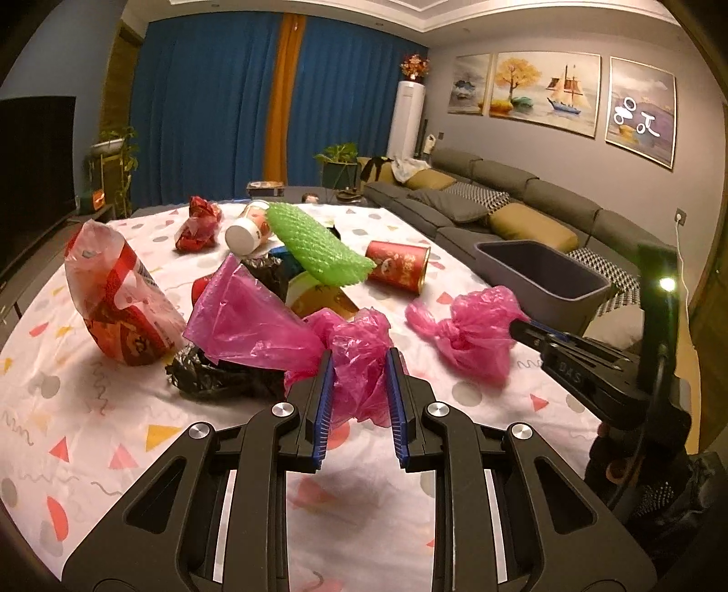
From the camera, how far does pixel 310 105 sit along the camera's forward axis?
105.31 inches

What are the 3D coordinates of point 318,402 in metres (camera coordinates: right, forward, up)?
(-0.013, 0.081, -0.035)

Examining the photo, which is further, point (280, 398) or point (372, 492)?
point (280, 398)

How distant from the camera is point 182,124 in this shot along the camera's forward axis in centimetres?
218.5

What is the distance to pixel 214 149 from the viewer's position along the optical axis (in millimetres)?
2515

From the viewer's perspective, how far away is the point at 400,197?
7.243 ft

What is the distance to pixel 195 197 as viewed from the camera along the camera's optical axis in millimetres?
372

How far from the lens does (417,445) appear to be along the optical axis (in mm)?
66

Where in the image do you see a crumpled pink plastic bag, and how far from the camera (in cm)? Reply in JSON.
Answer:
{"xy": [291, 337], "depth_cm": 10.8}

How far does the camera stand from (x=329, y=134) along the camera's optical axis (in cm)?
295.4

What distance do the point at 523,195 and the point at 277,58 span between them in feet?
9.58

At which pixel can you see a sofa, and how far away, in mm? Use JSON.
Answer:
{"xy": [562, 199], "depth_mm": 1524}

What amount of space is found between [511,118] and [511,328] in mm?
2695

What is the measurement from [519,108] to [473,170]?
815 millimetres

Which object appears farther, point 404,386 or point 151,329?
point 151,329

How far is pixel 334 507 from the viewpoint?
0.437 feet

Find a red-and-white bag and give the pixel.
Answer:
[114,301]

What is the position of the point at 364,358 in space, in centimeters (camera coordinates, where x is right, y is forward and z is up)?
(0.1, 11.0, -2.8)

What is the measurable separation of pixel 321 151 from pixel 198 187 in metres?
1.54

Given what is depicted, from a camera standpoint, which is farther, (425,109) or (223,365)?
(425,109)
